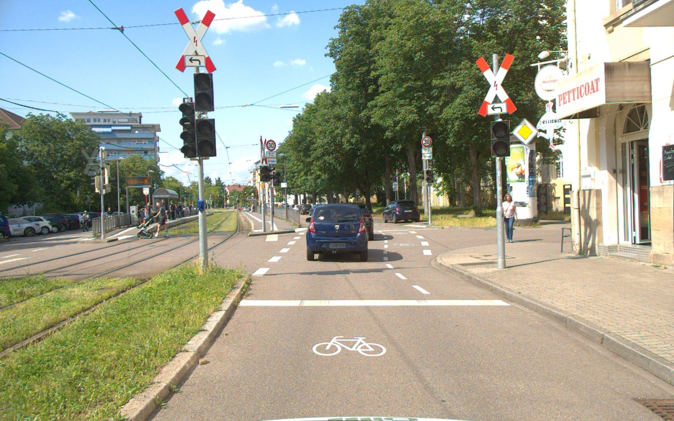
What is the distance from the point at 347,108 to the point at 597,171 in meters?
30.6

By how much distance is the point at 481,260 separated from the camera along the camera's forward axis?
555 inches

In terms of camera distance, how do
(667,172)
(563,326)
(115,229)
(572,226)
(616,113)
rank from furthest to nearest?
(115,229), (572,226), (616,113), (667,172), (563,326)

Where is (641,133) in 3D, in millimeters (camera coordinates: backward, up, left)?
(-12343, 1536, -6513)

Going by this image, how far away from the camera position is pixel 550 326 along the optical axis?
23.4 feet

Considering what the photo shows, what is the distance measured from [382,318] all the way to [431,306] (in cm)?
123

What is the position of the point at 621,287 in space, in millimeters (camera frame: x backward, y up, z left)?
(-8846, -1201, -4361)

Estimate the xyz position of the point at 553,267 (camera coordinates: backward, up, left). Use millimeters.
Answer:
(-11451, -1174, -4262)

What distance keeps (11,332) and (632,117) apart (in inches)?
518

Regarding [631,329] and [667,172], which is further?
[667,172]

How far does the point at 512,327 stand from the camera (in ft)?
23.0

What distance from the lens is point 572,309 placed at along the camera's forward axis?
296 inches

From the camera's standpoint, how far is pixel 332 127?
45446 millimetres

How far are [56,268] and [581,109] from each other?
13283 mm

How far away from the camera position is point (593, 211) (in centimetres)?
1347

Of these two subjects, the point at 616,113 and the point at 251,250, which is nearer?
the point at 616,113

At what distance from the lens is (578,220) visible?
45.9 feet

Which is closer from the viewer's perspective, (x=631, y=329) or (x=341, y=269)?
(x=631, y=329)

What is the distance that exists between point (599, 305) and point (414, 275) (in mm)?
4807

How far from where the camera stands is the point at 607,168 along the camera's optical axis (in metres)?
13.1

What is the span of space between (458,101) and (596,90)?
742 inches

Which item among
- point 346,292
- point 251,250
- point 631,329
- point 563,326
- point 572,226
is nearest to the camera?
point 631,329

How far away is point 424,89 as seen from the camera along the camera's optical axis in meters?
33.3
